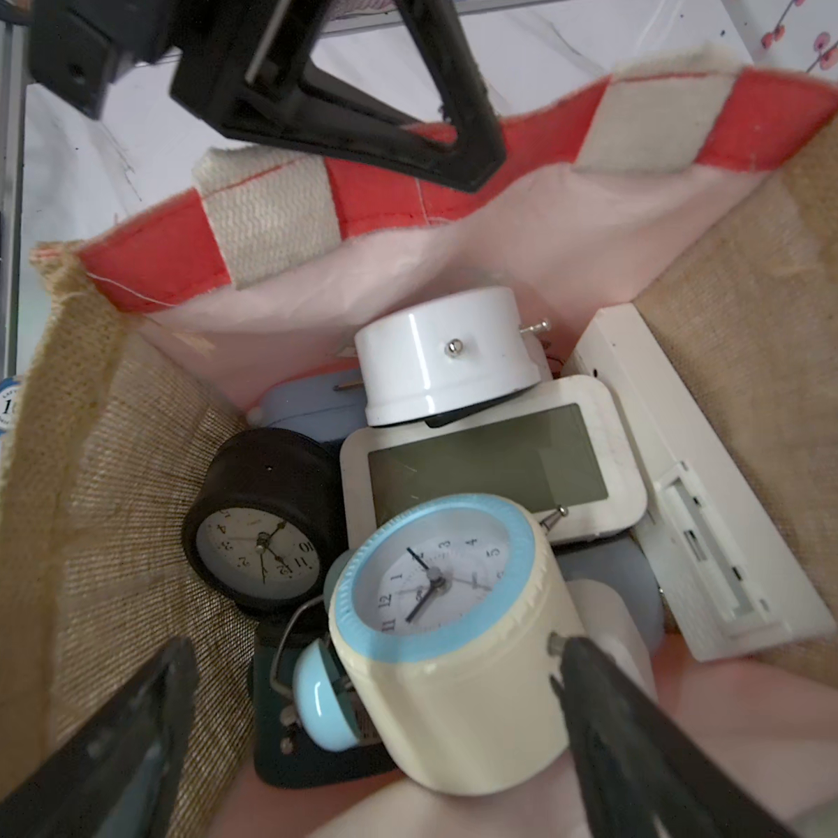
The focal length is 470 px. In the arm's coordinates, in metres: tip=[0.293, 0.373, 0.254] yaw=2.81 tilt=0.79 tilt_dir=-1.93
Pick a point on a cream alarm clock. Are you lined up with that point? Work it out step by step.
Cream alarm clock: at (447, 653)
Going straight down, the gripper lands at: (373, 636)
Gap right in the image ≈ 0.021 m
Gap up in the image ≈ -0.003 m
Image right, in the arm's axes = (cos(yaw), sin(yaw)) = (cos(2.81), sin(2.81)) = (-0.946, 0.326)
Image up, in the arm's axes = (-sin(yaw), cos(yaw)) = (-0.326, -0.946)
Move = gap right × image right + gap up × image up = 0.021 × (-0.946, 0.326) + (-0.003) × (-0.326, -0.946) = (-0.019, 0.010) m
Target = tip + move = (0.293, 0.373) + (-0.019, 0.010) = (0.274, 0.383) m
Distance to move = √((-0.019)² + 0.010²) = 0.021 m
Lined up (within 0.02 m)? 0.021 ≥ 0.02, so no
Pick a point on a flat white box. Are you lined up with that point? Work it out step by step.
Flat white box: at (700, 492)
Going straight down, the gripper lands at: (373, 636)
Gap right in the image ≈ 0.139 m
Gap up in the image ≈ 0.049 m
Image right, in the arm's axes = (cos(yaw), sin(yaw)) = (cos(2.81), sin(2.81)) = (-0.946, 0.326)
Image up, in the arm's axes = (-sin(yaw), cos(yaw)) = (-0.326, -0.946)
Move = gap right × image right + gap up × image up = 0.139 × (-0.946, 0.326) + 0.049 × (-0.326, -0.946) = (-0.147, -0.001) m
Target = tip + move = (0.293, 0.373) + (-0.147, -0.001) = (0.146, 0.372) m
Distance to move = √((-0.147)² + (-0.001)²) = 0.147 m
Lined up (within 0.02 m)? 0.147 ≥ 0.02, so no
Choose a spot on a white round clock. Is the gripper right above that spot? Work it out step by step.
White round clock: at (447, 357)
Going straight down, the gripper lands at: (373, 636)
Gap right in the image ≈ 0.029 m
Gap up in the image ≈ 0.096 m
Image right, in the arm's axes = (cos(yaw), sin(yaw)) = (cos(2.81), sin(2.81)) = (-0.946, 0.326)
Image up, in the arm's axes = (-sin(yaw), cos(yaw)) = (-0.326, -0.946)
Move = gap right × image right + gap up × image up = 0.029 × (-0.946, 0.326) + 0.096 × (-0.326, -0.946) = (-0.059, -0.081) m
Target = tip + move = (0.293, 0.373) + (-0.059, -0.081) = (0.234, 0.292) m
Distance to move = √((-0.059)² + (-0.081)²) = 0.100 m
Lined up (within 0.02 m)? 0.100 ≥ 0.02, so no
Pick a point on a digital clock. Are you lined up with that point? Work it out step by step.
Digital clock: at (489, 464)
Going straight down, the gripper lands at: (373, 636)
Gap right in the image ≈ 0.055 m
Gap up in the image ≈ 0.063 m
Image right, in the arm's axes = (cos(yaw), sin(yaw)) = (cos(2.81), sin(2.81)) = (-0.946, 0.326)
Image up, in the arm's axes = (-sin(yaw), cos(yaw)) = (-0.326, -0.946)
Move = gap right × image right + gap up × image up = 0.055 × (-0.946, 0.326) + 0.063 × (-0.326, -0.946) = (-0.073, -0.042) m
Target = tip + move = (0.293, 0.373) + (-0.073, -0.042) = (0.220, 0.331) m
Distance to move = √((-0.073)² + (-0.042)²) = 0.084 m
Lined up (within 0.02 m)? 0.084 ≥ 0.02, so no
